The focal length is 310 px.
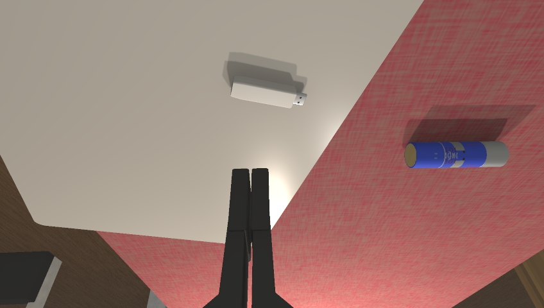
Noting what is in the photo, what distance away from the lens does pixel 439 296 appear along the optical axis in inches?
20.39

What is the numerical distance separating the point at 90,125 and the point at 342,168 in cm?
17.9

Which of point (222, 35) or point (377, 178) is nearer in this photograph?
point (222, 35)

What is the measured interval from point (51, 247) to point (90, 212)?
252.9cm

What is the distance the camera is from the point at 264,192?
4.52 inches

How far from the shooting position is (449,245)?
0.36m

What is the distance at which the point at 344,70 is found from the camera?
0.17 meters

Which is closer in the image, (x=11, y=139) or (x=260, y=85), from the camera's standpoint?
(x=260, y=85)

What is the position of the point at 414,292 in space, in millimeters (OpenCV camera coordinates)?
(229, 222, 493)

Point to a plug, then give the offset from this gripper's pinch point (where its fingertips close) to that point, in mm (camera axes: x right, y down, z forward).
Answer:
(266, 92), offset (6, -49, 39)

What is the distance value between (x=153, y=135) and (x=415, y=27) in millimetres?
167

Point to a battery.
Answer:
(456, 154)

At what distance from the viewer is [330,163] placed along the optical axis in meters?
0.24

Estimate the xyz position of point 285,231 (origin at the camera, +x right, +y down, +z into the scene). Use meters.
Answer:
(0.014, 0.080, 0.317)

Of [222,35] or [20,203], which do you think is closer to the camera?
[222,35]

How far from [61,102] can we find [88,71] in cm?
3.2

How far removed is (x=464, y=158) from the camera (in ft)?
0.69

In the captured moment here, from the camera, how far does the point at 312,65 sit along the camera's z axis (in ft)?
0.55

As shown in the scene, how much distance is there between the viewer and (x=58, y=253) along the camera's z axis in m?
2.33
